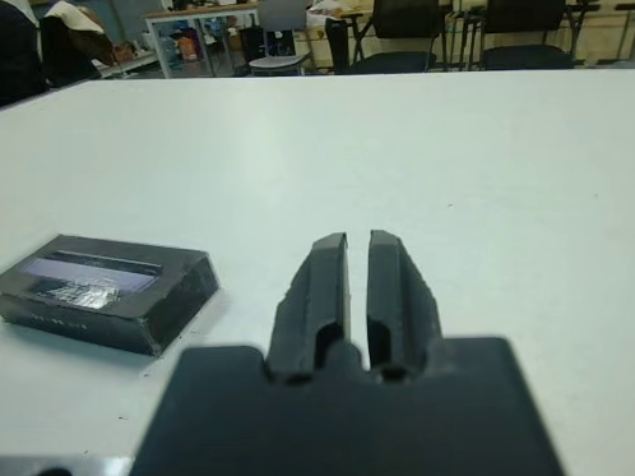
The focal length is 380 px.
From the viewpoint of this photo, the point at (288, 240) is 262 mm away.
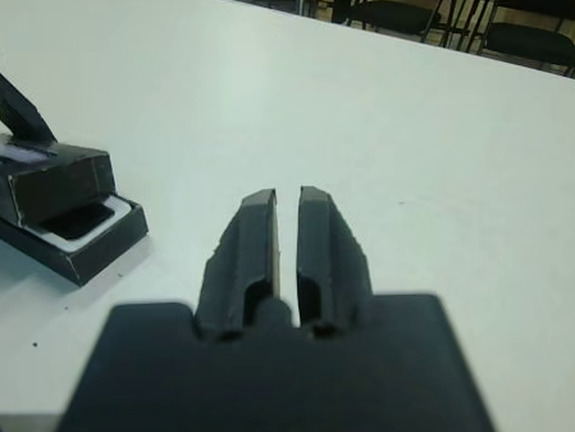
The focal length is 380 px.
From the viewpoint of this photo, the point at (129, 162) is 270 mm away.
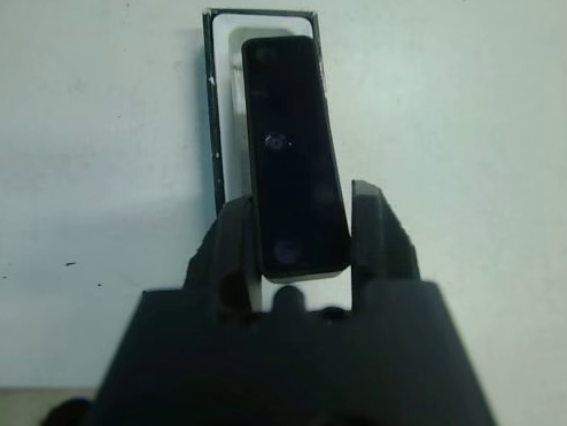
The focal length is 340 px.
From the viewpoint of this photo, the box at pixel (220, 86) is 138 mm away.
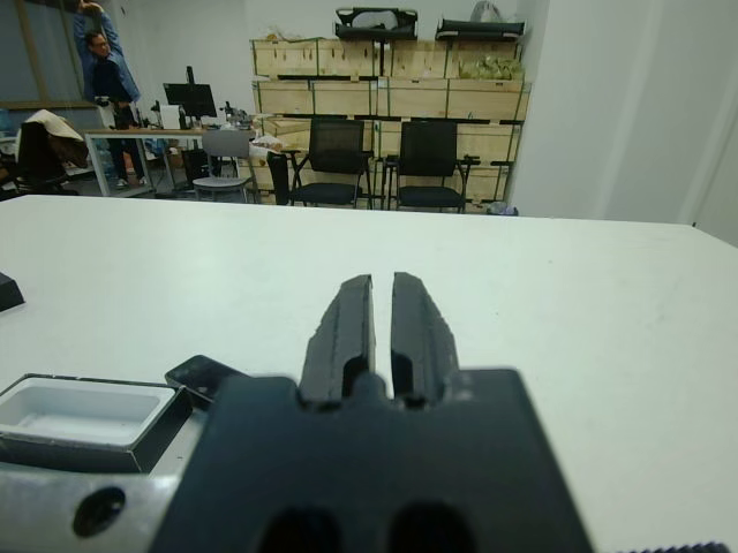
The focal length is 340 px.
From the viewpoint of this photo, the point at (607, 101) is 1881 mm away.
